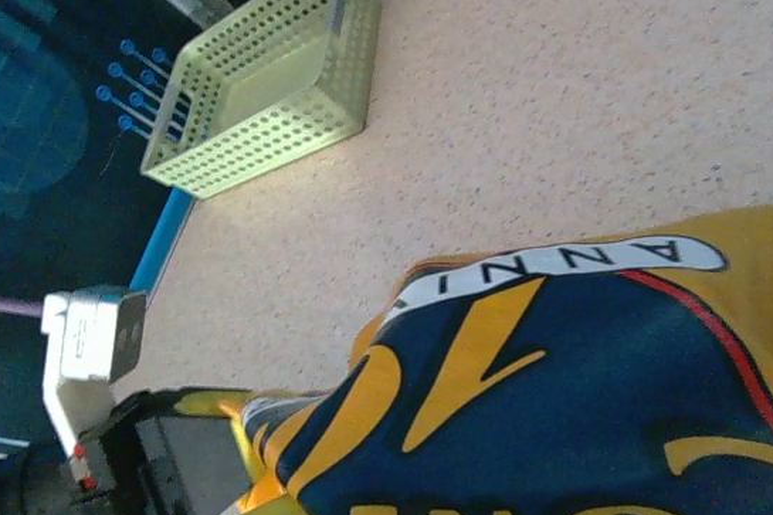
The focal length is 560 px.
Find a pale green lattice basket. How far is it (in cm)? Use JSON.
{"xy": [271, 87], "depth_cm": 71.3}
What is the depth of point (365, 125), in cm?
56.7
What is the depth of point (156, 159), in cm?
66.4
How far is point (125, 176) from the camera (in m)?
0.744
